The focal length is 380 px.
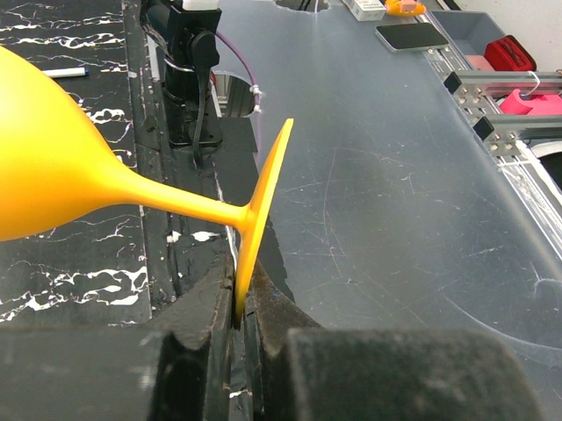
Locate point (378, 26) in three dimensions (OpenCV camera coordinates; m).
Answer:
(0.187, -0.355, 0.753)

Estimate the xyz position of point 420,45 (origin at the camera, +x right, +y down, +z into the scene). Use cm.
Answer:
(26.4, -31.6, 75.2)

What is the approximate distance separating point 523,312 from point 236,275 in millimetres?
494

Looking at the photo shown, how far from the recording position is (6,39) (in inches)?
19.95

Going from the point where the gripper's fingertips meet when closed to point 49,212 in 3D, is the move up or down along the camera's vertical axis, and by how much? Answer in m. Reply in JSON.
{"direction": "up", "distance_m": 0.018}

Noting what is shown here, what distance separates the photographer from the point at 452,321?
1.485ft

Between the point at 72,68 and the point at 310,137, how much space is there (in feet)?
1.153

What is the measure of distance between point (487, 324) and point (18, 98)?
50.6 centimetres

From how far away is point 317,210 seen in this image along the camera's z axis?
485 mm

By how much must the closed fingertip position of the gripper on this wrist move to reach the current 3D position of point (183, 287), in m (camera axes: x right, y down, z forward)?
(-0.085, 0.062, 0.242)

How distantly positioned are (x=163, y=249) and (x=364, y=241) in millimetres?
242

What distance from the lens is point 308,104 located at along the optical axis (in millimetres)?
590

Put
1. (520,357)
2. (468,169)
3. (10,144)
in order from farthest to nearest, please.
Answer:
(468,169), (520,357), (10,144)

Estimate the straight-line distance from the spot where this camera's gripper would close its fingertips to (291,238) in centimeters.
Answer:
30.5

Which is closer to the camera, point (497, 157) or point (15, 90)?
point (15, 90)

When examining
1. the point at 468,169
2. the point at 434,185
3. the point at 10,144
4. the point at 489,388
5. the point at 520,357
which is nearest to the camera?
the point at 489,388

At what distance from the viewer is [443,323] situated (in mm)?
447

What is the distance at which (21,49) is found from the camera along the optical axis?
1.651ft

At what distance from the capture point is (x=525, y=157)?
657 mm

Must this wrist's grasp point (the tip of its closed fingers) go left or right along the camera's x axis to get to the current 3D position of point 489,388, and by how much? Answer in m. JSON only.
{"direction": "right", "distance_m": 0.034}

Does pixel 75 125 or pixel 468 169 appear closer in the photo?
pixel 75 125

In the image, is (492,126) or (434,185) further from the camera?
(492,126)

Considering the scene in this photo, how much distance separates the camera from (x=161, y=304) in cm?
37.5

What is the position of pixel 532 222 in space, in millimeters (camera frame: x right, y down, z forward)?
(359, 17, 578)

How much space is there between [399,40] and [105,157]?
0.738 meters

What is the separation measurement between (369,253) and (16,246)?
39.2cm

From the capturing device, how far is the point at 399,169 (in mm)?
563
